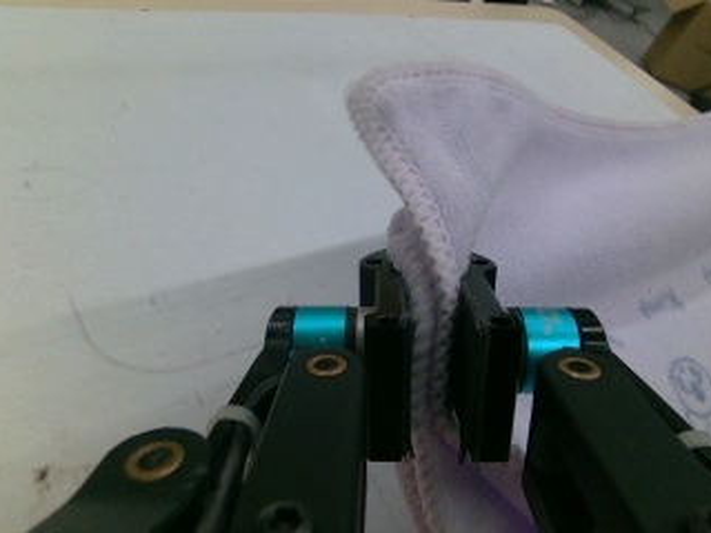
farther from viewpoint pixel 69,456 vs the hem at 434,312: Pixel 69,456
pixel 3,505 depth from viewpoint: 4.8 inches
estimated depth of pixel 203,161: 8.6 inches
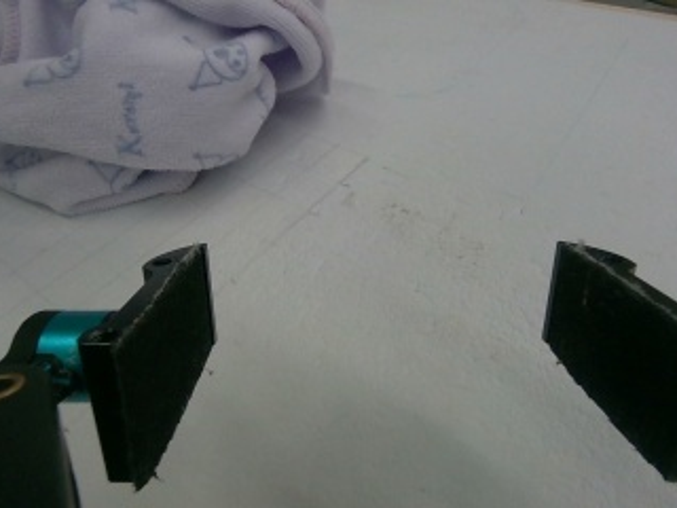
farther from viewpoint the towel at 117,96 vs pixel 140,369: The towel at 117,96
pixel 278,123 depth from viewpoint: 10.1 inches
estimated depth of pixel 553,225: 7.6 inches
